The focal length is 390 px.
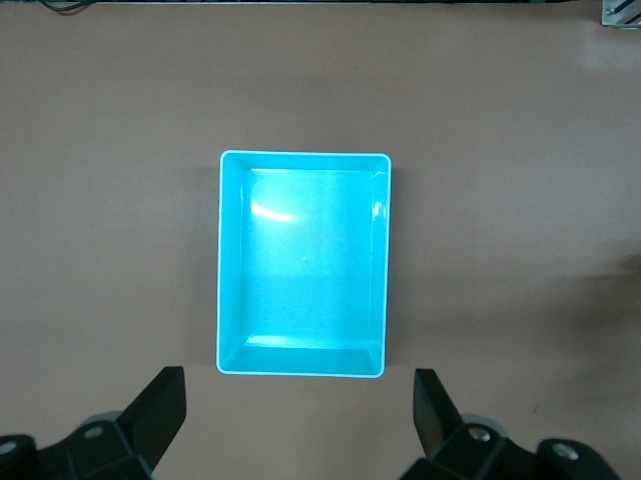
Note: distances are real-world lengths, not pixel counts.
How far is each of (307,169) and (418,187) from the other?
0.610 ft

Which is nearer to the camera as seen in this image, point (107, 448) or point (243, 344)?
point (107, 448)

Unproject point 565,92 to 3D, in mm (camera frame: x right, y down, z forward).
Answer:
(404, -254, 643)

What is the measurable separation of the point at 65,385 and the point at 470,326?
0.697 m

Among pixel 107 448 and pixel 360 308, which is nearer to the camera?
pixel 107 448

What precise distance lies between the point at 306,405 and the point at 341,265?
0.247 metres

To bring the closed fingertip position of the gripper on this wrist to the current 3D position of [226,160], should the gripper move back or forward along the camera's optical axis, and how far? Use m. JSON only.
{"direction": "forward", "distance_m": 0.394}

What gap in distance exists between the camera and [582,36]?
2.099ft

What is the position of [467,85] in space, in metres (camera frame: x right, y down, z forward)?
(0.239, -0.265, 0.642)

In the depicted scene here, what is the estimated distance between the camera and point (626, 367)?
2.163ft

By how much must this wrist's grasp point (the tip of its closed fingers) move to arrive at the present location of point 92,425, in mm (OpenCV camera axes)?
(-54, -11, -57)

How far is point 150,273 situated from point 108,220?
4.47 inches

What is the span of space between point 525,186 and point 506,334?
253 mm

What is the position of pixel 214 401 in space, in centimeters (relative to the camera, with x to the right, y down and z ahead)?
(-18.6, 26.9, 66.0)

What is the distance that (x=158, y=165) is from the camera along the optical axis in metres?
0.646

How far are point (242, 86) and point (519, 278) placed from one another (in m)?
0.565

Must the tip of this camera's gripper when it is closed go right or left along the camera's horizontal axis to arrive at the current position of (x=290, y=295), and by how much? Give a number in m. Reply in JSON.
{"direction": "left", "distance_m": 0.045}

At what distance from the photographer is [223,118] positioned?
0.643 metres

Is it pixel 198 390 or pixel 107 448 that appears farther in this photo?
pixel 198 390

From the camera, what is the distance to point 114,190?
2.122 feet

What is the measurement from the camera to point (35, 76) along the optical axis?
25.19 inches

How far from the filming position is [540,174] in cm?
64.7

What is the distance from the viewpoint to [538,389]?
2.166ft

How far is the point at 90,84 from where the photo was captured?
25.22 inches

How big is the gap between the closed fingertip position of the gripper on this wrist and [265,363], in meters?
0.451
